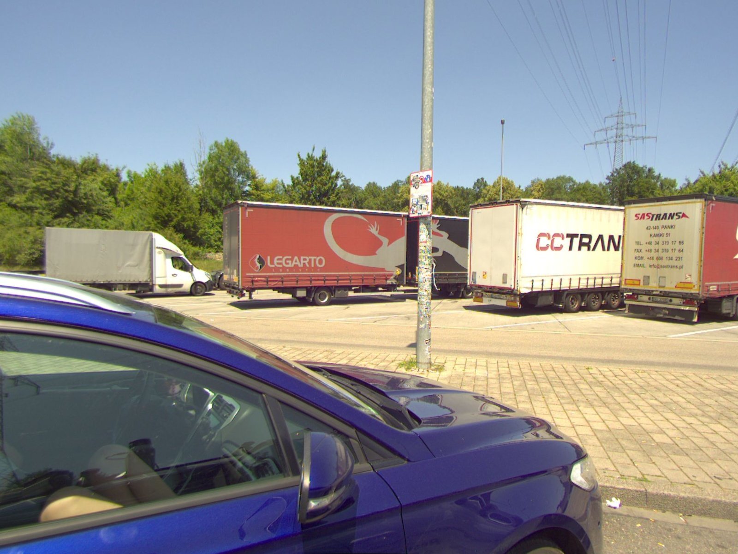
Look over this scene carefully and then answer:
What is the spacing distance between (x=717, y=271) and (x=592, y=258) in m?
4.03

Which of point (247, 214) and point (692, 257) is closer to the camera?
point (692, 257)

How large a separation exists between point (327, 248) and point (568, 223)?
9.49 metres

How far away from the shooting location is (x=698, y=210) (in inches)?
561

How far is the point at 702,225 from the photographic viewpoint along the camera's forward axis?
14387 millimetres

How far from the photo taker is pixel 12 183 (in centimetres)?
4288

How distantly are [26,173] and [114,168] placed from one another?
7.28 metres

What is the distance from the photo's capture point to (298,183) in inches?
1713

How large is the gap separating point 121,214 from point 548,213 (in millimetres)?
35538

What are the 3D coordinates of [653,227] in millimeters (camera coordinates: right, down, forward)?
(9598, -1597, 15423)

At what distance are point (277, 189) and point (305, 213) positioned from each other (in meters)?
28.0

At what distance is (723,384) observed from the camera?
5.81m

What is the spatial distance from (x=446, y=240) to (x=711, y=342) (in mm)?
13016

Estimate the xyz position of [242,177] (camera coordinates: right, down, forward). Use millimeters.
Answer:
(-11480, -8644, 41183)

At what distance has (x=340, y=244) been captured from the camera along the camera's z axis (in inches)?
768

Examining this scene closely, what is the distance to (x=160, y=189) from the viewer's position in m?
36.9

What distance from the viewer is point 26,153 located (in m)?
40.4

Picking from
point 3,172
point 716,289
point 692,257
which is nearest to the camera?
point 692,257

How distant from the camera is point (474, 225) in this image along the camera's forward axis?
57.5 ft

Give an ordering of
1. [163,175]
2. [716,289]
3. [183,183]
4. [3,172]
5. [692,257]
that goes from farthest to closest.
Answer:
[3,172]
[183,183]
[163,175]
[716,289]
[692,257]

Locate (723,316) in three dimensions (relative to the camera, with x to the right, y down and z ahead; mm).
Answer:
(12217, 1323, 15747)

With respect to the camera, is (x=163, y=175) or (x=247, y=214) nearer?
(x=247, y=214)
